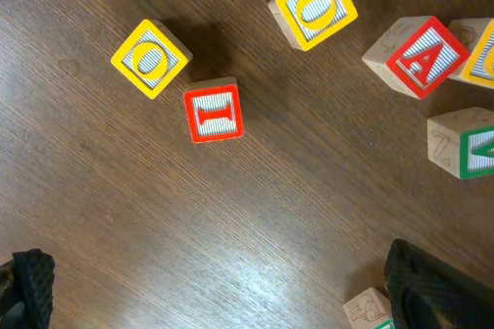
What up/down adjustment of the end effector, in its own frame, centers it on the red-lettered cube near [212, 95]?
up: 2.5cm

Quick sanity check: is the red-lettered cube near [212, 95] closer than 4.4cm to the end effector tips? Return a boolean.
false

